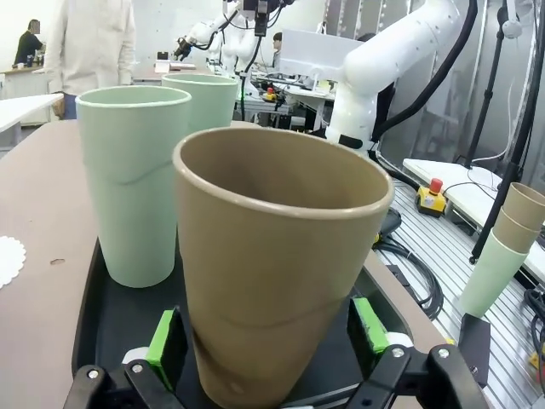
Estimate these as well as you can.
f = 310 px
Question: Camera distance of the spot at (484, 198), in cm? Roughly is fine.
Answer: 85

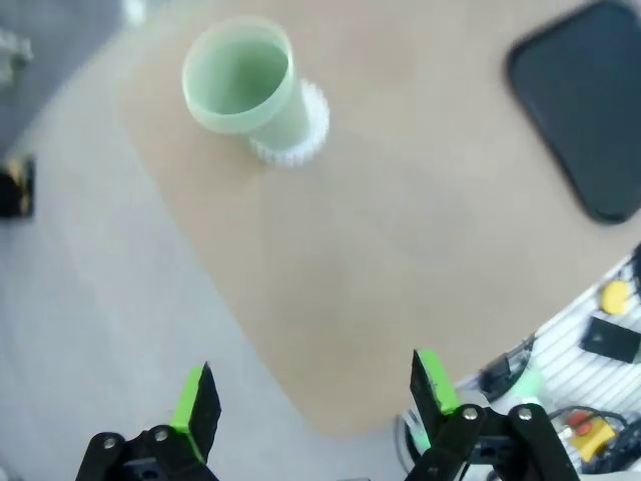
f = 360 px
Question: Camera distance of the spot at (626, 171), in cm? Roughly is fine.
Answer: 34

